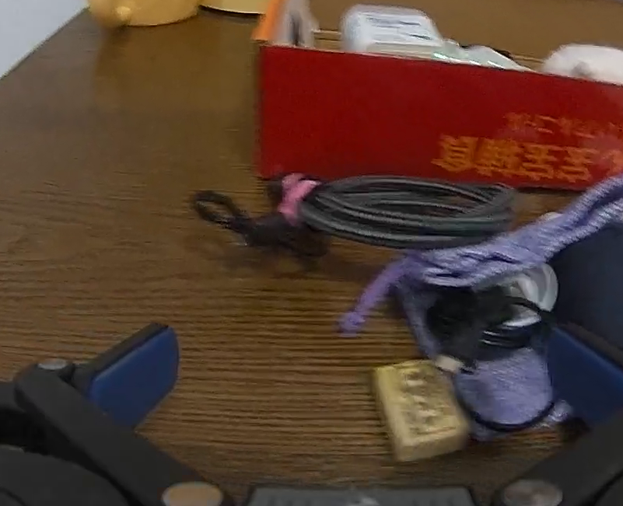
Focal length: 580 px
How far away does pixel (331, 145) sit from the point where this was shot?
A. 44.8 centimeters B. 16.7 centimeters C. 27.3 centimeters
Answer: C
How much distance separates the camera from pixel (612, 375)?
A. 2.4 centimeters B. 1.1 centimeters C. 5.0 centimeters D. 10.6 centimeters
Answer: D
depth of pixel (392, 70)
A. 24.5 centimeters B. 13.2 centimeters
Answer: A
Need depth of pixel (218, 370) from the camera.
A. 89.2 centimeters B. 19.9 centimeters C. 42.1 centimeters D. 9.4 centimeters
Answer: B
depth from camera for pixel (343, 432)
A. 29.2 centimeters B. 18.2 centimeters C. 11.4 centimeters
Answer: B
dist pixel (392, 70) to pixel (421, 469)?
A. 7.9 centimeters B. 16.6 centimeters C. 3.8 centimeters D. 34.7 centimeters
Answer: B
